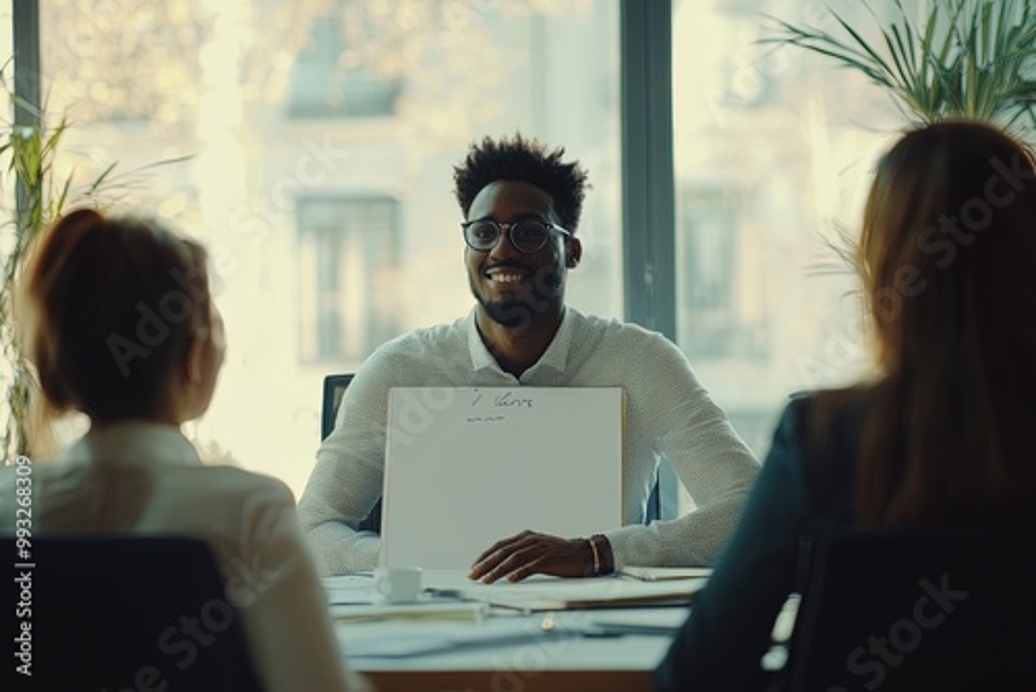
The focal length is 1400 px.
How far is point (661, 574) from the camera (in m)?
2.367
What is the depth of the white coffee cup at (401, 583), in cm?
209.8
